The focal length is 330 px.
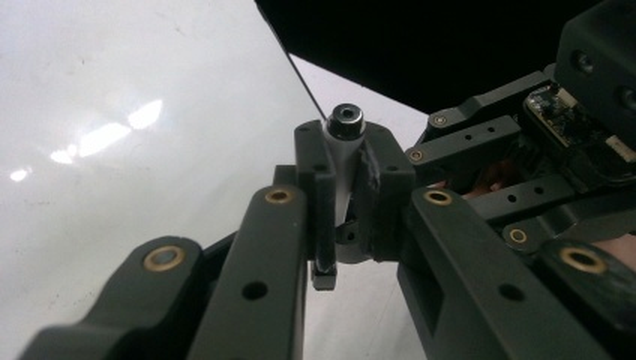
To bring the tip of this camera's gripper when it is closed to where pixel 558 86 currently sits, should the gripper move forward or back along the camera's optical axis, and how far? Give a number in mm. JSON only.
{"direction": "forward", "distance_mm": 24}

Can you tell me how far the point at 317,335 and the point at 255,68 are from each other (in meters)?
0.190

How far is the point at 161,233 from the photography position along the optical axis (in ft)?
0.535

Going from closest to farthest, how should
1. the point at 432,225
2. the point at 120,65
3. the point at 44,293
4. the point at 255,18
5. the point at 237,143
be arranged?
the point at 432,225 → the point at 44,293 → the point at 120,65 → the point at 237,143 → the point at 255,18

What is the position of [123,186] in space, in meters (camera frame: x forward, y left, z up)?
(0.156, 0.093, -0.003)

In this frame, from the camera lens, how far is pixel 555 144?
0.122 m

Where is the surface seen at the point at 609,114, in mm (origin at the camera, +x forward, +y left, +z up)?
(106, -96, 22)

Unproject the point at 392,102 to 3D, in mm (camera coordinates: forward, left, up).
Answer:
(459, -104, 109)

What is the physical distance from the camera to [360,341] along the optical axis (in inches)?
8.54

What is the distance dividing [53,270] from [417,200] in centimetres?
14.4

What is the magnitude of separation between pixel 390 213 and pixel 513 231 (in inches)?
2.24

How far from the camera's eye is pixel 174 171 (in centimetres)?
17.6

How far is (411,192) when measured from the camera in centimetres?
8.5

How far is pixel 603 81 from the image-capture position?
103mm

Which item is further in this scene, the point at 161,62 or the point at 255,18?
the point at 255,18

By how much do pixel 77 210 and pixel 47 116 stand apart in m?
0.043

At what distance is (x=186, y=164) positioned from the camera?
18.1 cm

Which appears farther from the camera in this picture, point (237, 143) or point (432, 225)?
point (237, 143)

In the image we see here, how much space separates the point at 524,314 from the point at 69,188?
0.549 feet

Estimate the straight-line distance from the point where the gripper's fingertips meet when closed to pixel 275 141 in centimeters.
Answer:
13.3

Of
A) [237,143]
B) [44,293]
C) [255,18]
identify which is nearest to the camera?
[44,293]

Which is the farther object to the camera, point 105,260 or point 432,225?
point 105,260

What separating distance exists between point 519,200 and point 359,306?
0.150 metres

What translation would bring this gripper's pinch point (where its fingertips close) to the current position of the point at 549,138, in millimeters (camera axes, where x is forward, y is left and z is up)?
(16, -84, 11)

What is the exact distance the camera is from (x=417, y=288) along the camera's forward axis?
0.078m

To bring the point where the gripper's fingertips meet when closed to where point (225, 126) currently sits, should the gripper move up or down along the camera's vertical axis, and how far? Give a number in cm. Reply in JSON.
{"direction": "up", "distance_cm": 2.9}

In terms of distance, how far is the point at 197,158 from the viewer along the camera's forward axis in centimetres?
18.7
